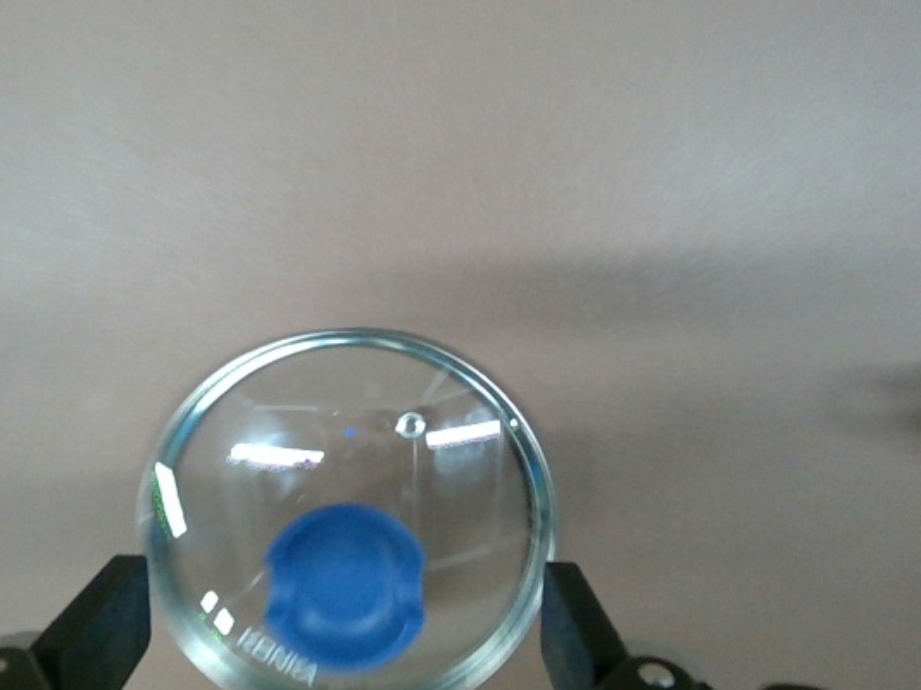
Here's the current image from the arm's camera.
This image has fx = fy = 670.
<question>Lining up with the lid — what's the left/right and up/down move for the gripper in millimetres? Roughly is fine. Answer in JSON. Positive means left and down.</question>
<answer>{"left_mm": 5, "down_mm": 0}</answer>
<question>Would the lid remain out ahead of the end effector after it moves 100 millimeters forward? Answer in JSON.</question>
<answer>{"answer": false}</answer>
